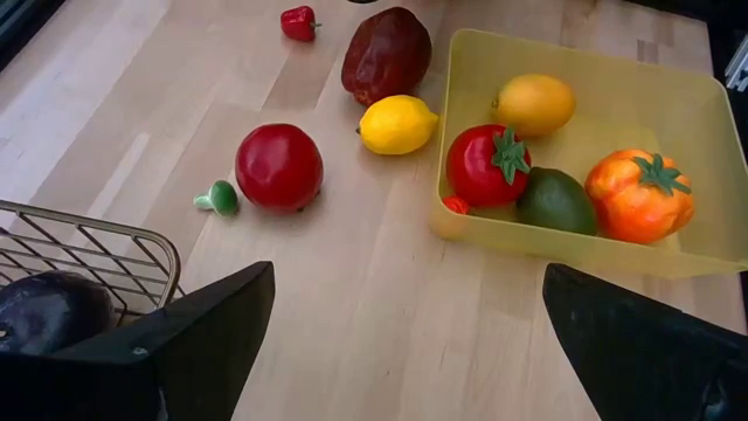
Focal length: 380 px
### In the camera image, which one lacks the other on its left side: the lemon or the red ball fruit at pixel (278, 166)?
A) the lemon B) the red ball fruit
B)

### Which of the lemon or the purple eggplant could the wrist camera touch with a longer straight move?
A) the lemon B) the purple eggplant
A)

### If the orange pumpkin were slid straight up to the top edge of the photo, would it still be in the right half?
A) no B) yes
B)

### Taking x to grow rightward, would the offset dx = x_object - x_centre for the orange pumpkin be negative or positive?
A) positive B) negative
A)

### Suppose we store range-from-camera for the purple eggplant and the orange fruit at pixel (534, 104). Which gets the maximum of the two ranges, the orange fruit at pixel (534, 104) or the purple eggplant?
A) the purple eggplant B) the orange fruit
B)

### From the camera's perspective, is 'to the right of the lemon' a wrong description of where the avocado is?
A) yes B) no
B)

